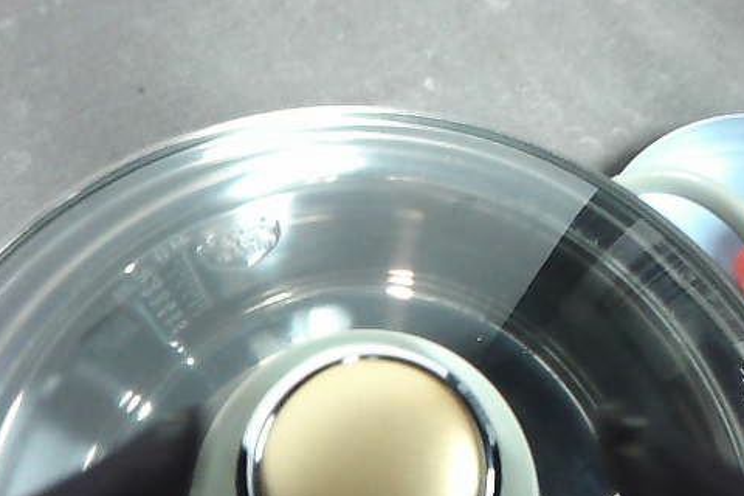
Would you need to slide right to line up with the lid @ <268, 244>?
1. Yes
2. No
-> 2. No
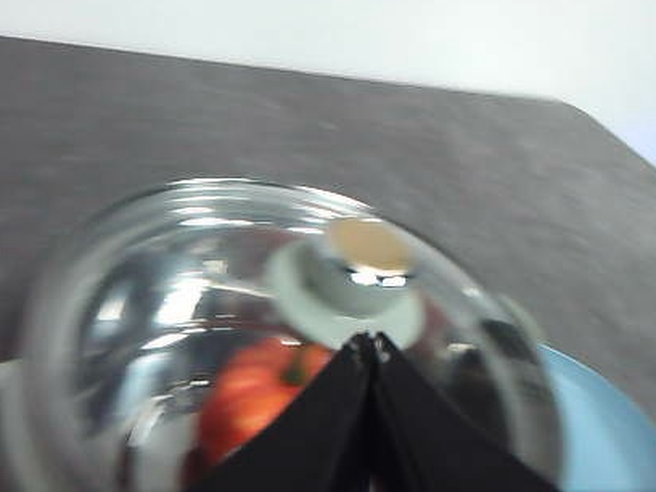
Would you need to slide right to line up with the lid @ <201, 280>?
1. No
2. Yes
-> 1. No
